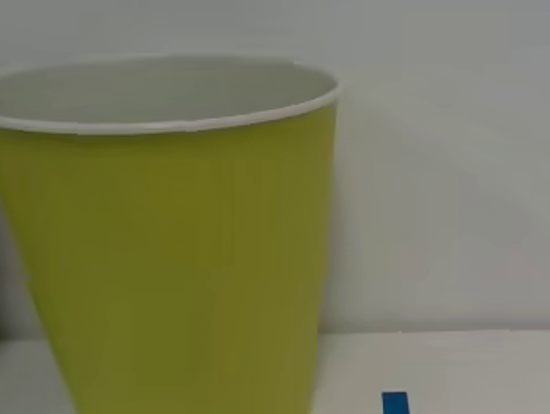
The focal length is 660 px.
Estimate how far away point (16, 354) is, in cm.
53.2
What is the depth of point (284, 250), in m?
0.36
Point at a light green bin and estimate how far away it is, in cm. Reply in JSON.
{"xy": [183, 281], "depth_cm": 33.7}
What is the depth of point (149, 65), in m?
0.45
